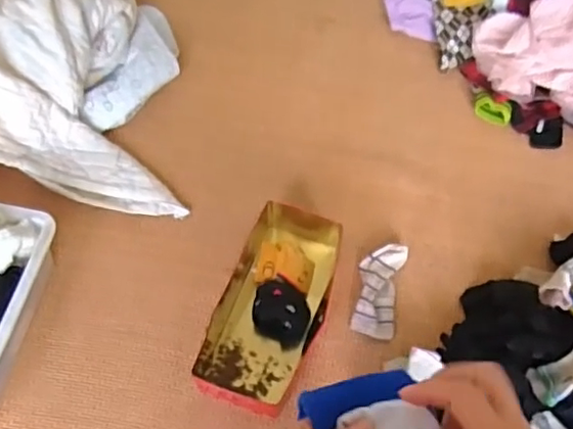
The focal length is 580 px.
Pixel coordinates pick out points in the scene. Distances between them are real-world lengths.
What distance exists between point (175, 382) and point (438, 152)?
581mm

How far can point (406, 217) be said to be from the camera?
970 mm

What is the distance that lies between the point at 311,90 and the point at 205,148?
0.748 feet

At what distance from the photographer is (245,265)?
895 mm

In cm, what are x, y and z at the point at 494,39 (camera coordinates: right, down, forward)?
(37.8, -31.8, 104.5)

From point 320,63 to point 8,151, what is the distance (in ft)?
1.832

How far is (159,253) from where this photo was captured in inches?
36.89

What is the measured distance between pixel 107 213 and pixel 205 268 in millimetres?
179

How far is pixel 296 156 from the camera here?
3.356 feet

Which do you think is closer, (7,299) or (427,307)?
(7,299)

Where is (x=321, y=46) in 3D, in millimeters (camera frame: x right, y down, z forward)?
(68, -324, 1122)

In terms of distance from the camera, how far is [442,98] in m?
1.065

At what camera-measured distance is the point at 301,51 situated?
111.6 centimetres

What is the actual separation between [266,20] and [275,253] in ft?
1.677

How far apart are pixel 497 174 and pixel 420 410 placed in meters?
0.722

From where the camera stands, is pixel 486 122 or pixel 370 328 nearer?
pixel 370 328

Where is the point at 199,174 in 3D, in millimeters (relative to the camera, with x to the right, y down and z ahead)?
(-148, -68, 994)

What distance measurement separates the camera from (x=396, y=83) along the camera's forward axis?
1.074m

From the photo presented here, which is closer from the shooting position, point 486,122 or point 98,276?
point 98,276

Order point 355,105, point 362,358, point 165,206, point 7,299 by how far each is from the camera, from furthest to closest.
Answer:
point 355,105 > point 165,206 > point 362,358 > point 7,299

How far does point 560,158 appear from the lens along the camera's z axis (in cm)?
101.8

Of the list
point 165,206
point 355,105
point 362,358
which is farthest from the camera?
point 355,105

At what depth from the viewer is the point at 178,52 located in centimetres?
107.6
